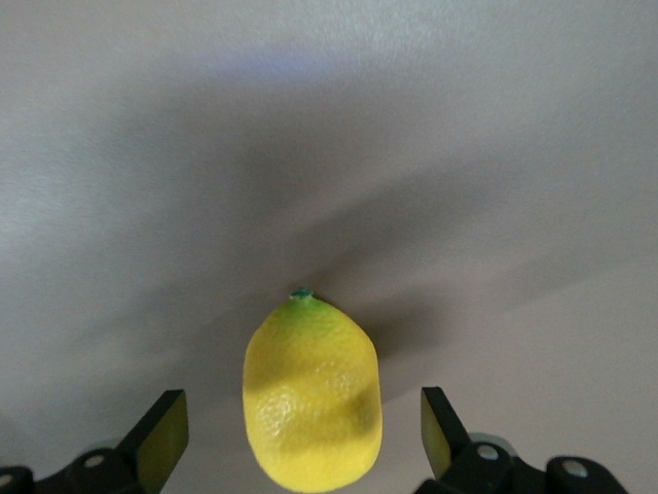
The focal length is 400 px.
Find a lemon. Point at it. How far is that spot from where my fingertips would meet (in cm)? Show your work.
Where the fingertips would meet: at (305, 393), depth ~ 16.4 cm
Lemon: at (312, 398), depth ~ 15.3 cm
Forward = object depth - fingertip depth = 15.3 - 16.4 = -1.1 cm
Right of the fingertips ~ 0.3 cm
Down from the fingertips ~ -0.2 cm
Total distance = sqrt(forward**2 + right**2 + down**2) = sqrt((-1.1)**2 + 0.3**2 + (-0.2)**2) = 1.2 cm
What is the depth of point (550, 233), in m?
0.180
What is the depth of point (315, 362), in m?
0.157
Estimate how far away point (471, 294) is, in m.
0.193
